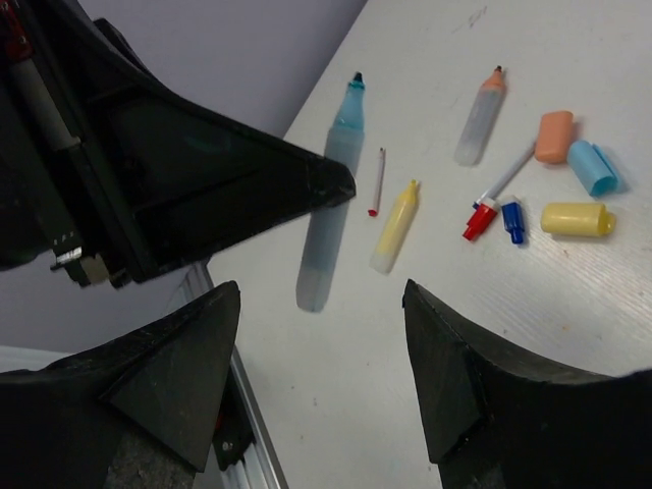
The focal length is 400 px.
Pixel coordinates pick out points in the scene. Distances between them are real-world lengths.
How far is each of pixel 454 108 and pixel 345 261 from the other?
0.207 metres

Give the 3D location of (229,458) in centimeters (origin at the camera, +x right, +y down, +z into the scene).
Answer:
(-13.0, 27.1, 49.6)

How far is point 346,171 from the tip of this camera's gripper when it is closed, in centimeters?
4.8

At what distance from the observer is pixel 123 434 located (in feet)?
0.229

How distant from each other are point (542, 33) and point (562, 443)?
0.429m

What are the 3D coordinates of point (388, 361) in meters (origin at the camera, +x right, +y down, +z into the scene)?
(0.053, 0.114, 0.385)

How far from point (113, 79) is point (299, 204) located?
0.076 metres

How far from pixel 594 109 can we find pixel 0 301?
85.6 cm

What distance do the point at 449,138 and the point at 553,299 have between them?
19.8 cm

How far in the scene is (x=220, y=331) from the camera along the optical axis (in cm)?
12.4

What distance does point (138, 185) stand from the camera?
0.459 feet

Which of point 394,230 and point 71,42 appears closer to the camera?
point 71,42

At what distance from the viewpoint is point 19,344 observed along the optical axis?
70.7cm

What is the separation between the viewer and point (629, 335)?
0.255m

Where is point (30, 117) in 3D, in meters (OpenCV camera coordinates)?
(-0.093, -0.038, 0.122)

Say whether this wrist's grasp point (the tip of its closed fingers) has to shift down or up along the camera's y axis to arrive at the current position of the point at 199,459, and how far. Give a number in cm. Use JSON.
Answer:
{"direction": "down", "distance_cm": 4.0}

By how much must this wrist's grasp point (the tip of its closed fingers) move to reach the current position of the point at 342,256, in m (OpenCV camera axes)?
(0.016, -0.002, 0.331)

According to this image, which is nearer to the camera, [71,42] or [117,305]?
[71,42]

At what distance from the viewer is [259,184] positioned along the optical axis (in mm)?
152

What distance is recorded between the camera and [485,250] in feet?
1.142

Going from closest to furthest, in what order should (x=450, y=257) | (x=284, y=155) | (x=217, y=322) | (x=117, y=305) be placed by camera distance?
(x=217, y=322)
(x=284, y=155)
(x=450, y=257)
(x=117, y=305)

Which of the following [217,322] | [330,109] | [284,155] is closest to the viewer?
[217,322]

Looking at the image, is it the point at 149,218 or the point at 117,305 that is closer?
the point at 149,218

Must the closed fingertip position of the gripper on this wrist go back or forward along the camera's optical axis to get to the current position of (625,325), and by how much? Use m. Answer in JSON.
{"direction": "forward", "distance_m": 0.109}

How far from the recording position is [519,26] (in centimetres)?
39.6

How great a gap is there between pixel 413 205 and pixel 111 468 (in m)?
0.377

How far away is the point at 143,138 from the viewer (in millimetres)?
140
